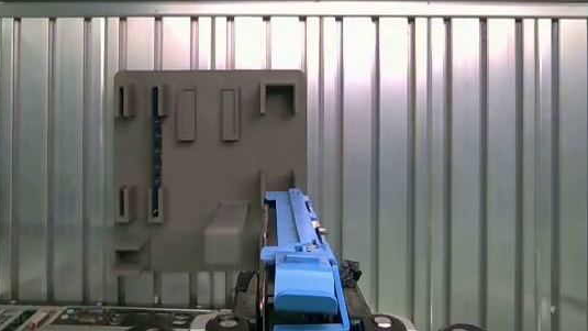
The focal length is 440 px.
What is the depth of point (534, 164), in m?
0.475
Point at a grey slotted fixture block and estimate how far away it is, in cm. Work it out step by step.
Pixel: (217, 139)
Opposite edges: (114, 172), (306, 172)
Size in the image = 306 - 114 = 192 px
Physical size ≈ 20.6 cm
Distance from the camera = focal length * physical size / size in the image = 440 * 20.6 / 192 = 47.2 cm
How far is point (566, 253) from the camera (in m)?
0.474
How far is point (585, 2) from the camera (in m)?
0.478
